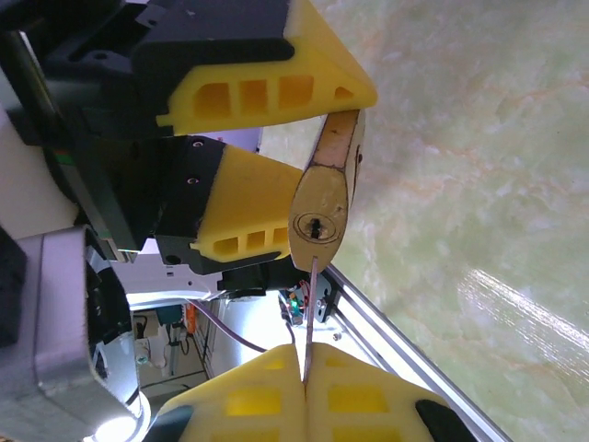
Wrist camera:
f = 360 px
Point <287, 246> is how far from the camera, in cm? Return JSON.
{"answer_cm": 15.0}
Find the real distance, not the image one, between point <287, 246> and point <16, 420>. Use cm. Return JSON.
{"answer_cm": 9.9}
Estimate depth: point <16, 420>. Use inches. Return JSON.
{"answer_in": 2.8}
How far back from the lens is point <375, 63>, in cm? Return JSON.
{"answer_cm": 41.8}
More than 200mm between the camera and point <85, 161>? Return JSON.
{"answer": false}
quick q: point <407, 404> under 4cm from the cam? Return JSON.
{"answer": false}
